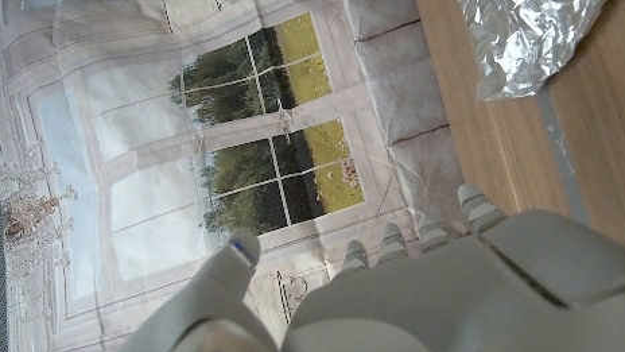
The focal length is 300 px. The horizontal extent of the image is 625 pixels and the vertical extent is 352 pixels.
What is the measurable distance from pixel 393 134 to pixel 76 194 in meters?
0.578

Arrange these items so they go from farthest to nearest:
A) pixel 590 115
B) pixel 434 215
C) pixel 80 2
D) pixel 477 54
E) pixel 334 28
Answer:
pixel 80 2, pixel 334 28, pixel 434 215, pixel 477 54, pixel 590 115

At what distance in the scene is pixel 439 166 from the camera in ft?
1.577

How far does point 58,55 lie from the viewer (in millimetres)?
632

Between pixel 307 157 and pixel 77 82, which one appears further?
pixel 77 82

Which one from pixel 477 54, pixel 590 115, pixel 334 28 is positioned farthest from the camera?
pixel 334 28

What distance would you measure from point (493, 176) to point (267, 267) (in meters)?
0.347

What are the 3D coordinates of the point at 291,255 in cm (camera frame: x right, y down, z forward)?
(-3.0, 11.5, 47.4)

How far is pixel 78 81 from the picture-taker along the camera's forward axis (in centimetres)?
60.7

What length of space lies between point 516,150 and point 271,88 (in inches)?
16.14

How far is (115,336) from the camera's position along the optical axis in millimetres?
518

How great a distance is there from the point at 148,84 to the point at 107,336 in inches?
15.59

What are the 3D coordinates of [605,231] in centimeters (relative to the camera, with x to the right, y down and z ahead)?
(20.1, 3.5, 18.2)

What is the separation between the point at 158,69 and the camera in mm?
591

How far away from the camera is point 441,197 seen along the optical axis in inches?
18.68

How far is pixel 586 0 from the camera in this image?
0.515 ft

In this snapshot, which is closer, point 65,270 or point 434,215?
point 434,215

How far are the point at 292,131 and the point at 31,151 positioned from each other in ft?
1.662

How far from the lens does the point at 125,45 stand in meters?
0.618

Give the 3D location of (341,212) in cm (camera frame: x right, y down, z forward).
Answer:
(4.9, 5.5, 48.0)

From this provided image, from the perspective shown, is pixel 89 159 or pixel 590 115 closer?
pixel 590 115

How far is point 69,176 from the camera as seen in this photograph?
1.977 feet

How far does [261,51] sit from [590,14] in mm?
502
